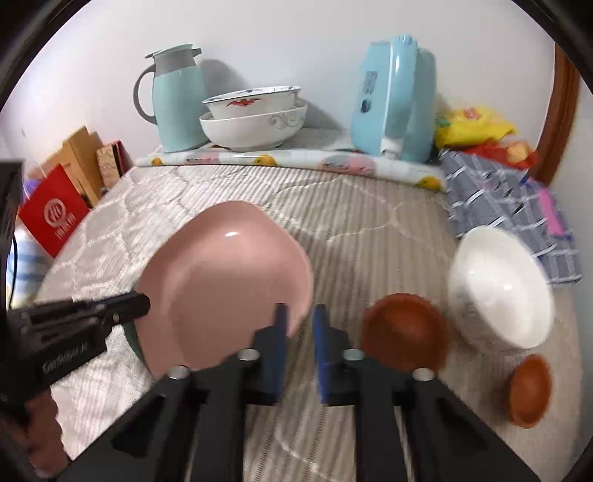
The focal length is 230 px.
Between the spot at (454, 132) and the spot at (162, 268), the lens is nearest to the spot at (162, 268).
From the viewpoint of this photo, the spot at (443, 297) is 18.9cm away.
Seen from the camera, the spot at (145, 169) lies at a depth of 39.0cm.
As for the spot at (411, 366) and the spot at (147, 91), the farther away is the spot at (147, 91).
